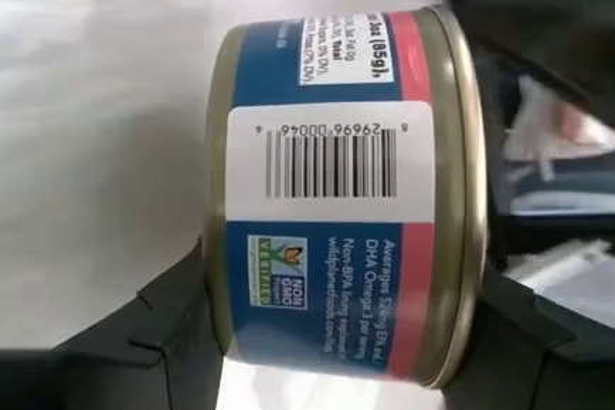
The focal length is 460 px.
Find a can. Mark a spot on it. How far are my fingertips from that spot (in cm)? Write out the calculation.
Where the fingertips would meet: pixel (318, 260), depth ~ 11.0 cm
Can: pixel (346, 231), depth ~ 7.4 cm
Forward = object depth - fingertip depth = 7.4 - 11.0 = -3.6 cm
Right of the fingertips ~ 0.1 cm
Down from the fingertips ~ -1.1 cm
Distance = sqrt(forward**2 + right**2 + down**2) = sqrt((-3.6)**2 + 0.1**2 + (-1.1)**2) = 3.8 cm
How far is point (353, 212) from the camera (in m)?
0.073
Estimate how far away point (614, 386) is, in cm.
4.8
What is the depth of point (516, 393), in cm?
6.4
